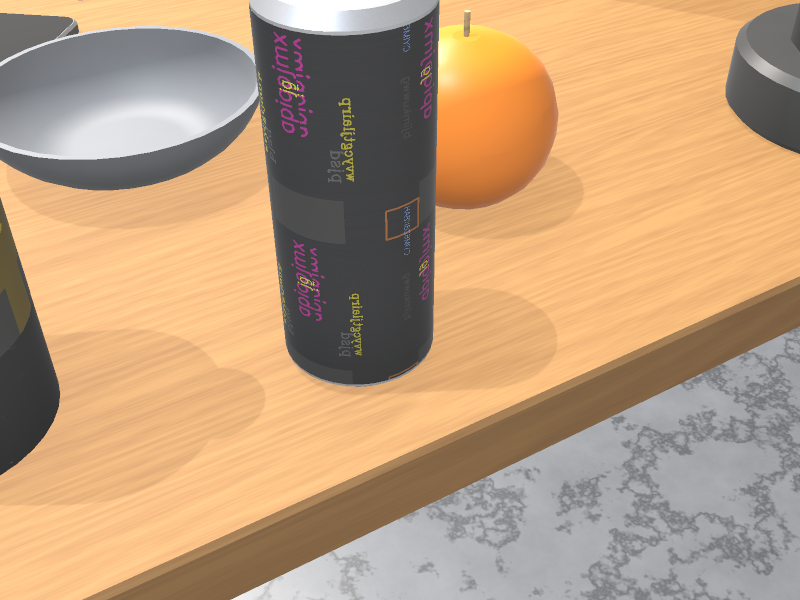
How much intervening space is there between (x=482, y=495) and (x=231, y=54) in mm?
797

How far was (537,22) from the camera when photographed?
57.4 centimetres

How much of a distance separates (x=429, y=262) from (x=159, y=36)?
249mm

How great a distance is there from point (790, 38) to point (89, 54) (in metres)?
0.347

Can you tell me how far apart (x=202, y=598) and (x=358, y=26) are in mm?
173

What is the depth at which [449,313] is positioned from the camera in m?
0.361

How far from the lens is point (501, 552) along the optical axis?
1.095m

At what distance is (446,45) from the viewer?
0.378 m

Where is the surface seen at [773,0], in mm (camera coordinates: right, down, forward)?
(233, -187, 598)

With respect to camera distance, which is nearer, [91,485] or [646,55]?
[91,485]

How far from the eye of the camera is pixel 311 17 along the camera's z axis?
24.8 cm

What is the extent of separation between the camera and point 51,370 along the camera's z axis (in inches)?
12.61

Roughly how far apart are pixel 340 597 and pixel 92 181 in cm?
75.6

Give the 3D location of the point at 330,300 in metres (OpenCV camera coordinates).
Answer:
(-0.022, 0.000, 0.303)

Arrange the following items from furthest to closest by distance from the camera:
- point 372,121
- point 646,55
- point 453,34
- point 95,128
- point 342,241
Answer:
point 646,55 → point 95,128 → point 453,34 → point 342,241 → point 372,121

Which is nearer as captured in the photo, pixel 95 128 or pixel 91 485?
pixel 91 485

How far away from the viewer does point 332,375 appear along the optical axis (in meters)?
0.323

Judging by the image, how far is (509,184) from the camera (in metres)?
0.388

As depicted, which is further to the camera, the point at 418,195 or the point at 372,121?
the point at 418,195

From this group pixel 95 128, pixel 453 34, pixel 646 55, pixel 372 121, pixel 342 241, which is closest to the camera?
pixel 372 121

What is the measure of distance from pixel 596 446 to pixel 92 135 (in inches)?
35.29

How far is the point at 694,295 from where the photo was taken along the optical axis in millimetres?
369

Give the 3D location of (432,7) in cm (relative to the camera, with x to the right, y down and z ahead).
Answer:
(0.9, -7.9, 25.9)
